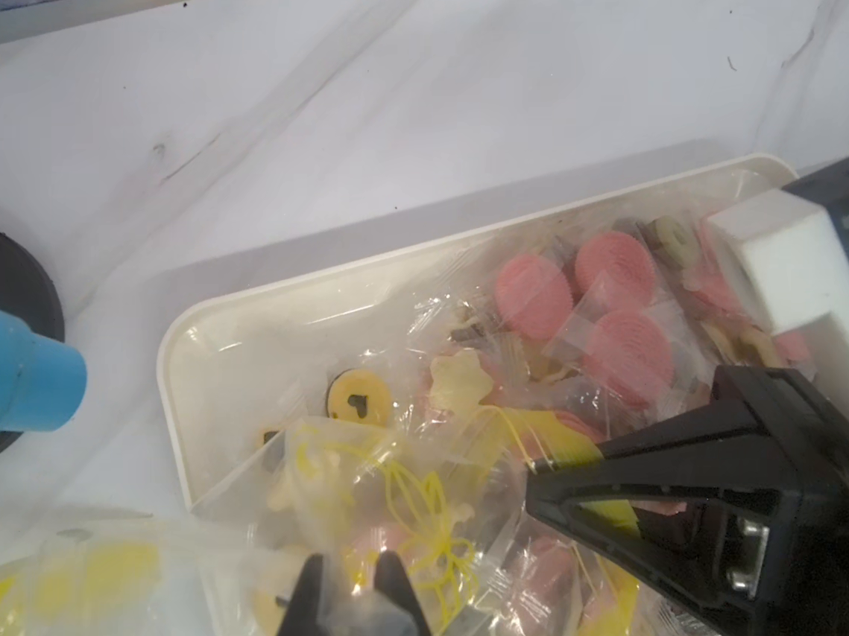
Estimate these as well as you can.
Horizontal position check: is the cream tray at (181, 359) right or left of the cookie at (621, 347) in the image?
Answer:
left
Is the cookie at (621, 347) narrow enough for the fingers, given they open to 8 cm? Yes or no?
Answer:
yes
